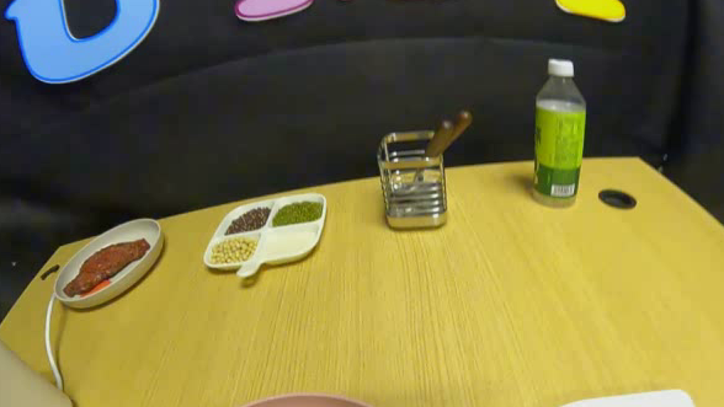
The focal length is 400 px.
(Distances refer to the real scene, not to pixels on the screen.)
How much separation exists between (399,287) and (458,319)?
77mm

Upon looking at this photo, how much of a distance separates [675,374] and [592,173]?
41.3 centimetres

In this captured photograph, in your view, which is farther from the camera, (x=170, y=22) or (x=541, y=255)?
(x=170, y=22)

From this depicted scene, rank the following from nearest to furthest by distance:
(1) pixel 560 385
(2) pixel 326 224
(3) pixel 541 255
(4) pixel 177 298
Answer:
1. (1) pixel 560 385
2. (3) pixel 541 255
3. (4) pixel 177 298
4. (2) pixel 326 224

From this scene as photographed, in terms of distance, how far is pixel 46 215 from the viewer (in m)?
0.69

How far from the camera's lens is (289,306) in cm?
39.1

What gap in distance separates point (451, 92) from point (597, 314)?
1.545ft

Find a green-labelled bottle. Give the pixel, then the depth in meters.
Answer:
(559, 137), 0.432 meters

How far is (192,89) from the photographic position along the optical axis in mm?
609

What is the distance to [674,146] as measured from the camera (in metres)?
0.75

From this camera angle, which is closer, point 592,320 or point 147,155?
point 592,320

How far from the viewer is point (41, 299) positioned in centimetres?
53.9

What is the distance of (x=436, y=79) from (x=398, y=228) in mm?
313

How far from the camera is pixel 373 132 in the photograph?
0.67m

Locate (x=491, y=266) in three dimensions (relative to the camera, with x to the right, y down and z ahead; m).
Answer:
(0.133, 0.070, 0.394)

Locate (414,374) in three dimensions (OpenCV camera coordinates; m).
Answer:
(0.041, 0.150, 0.282)

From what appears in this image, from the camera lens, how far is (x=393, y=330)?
0.33 metres

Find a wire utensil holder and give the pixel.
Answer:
[414, 181]

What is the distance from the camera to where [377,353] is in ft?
1.02

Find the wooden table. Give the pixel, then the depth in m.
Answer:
(464,331), 0.317 m
